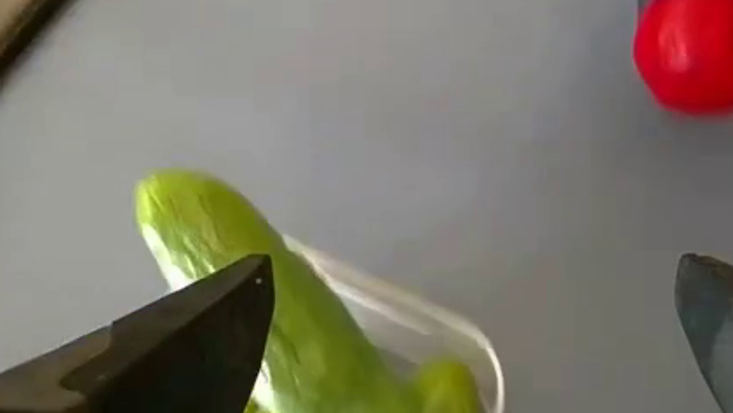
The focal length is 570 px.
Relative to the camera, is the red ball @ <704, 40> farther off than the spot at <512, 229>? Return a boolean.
false
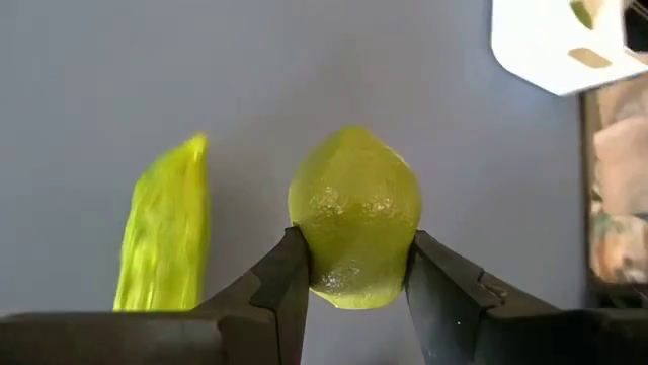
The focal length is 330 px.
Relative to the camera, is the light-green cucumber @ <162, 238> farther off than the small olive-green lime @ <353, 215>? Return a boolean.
true
